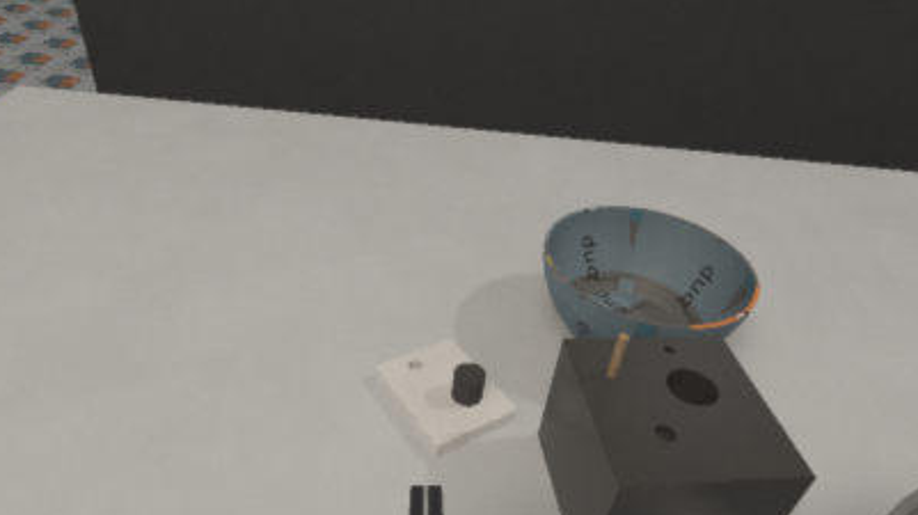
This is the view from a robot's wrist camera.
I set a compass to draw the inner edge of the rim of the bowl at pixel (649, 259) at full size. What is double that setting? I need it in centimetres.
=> approximately 11.7 centimetres
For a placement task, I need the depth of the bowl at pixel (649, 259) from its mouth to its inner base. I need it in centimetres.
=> approximately 5.0 centimetres
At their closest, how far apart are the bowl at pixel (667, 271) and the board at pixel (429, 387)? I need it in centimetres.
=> approximately 5.7 centimetres
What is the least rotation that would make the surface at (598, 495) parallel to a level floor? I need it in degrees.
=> approximately 90 degrees
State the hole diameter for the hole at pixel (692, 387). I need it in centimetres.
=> approximately 2.2 centimetres
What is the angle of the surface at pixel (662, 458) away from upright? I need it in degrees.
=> approximately 90 degrees
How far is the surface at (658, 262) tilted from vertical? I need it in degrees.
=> approximately 28 degrees
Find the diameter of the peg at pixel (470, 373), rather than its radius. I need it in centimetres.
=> approximately 1.7 centimetres
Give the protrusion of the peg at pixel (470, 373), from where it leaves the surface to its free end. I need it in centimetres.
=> approximately 1.6 centimetres
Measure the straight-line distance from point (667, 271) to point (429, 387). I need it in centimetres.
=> approximately 18.7 centimetres
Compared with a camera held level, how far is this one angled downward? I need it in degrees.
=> approximately 34 degrees
